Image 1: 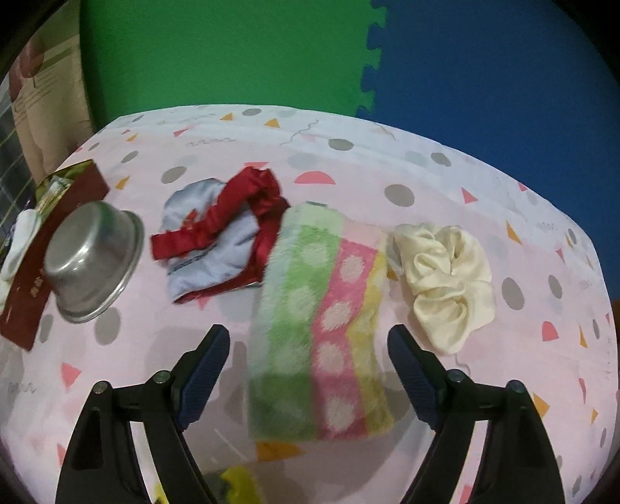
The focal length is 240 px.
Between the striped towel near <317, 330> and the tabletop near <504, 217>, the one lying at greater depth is the tabletop.
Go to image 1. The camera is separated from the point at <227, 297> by 151 millimetres.
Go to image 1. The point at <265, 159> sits 242 millimetres from the camera.
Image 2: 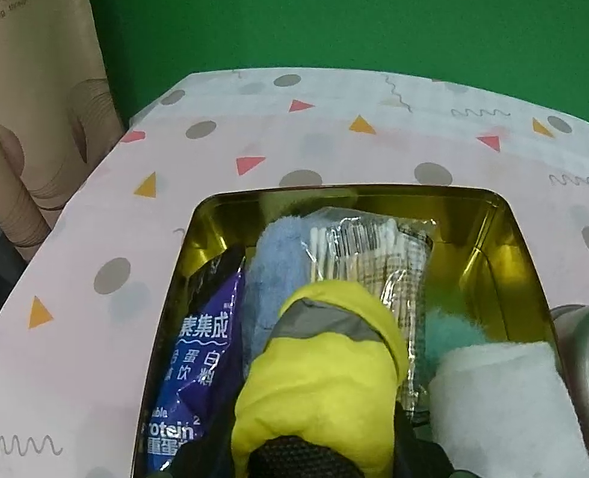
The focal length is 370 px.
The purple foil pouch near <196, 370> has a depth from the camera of 138 millimetres.
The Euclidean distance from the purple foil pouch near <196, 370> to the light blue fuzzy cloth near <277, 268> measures 69 millimetres.
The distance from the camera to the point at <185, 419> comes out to 127 millimetres.
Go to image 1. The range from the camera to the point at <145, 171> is 237 millimetres.
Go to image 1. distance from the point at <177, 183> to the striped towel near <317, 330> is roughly 215 millimetres
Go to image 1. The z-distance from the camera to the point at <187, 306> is 146 millimetres.
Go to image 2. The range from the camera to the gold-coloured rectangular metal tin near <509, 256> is 175 millimetres.
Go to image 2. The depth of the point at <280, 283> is 180 millimetres.
